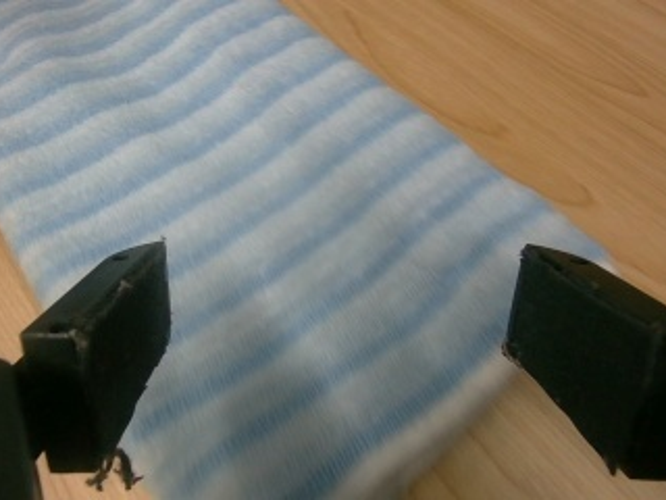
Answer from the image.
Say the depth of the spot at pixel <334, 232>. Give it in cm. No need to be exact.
Around 16 cm.

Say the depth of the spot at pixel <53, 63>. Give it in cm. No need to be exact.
Around 19 cm.

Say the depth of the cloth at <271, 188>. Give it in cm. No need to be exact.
Around 17 cm.

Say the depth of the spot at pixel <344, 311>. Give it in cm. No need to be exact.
Around 15 cm.

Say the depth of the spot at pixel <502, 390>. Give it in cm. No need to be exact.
Around 14 cm.

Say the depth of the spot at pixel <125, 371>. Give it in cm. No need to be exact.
Around 7 cm.

